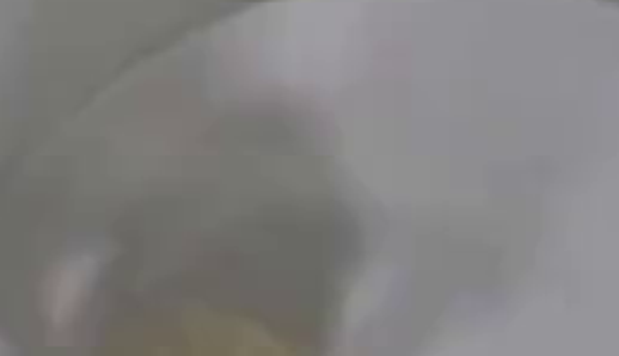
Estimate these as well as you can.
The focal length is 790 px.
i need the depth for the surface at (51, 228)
9.3 in
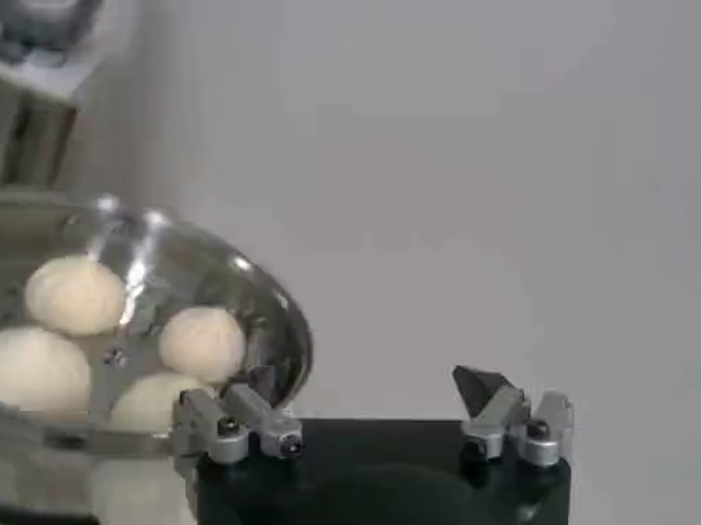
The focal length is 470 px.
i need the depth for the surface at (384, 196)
23.8 in
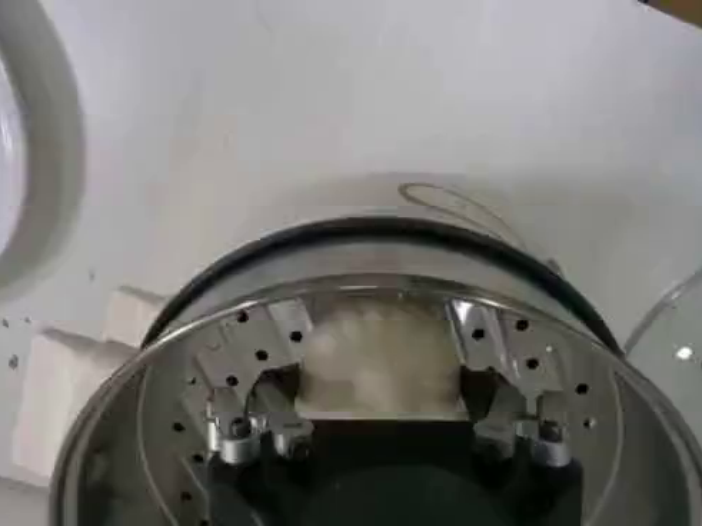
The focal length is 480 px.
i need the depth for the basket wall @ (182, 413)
10.8 in
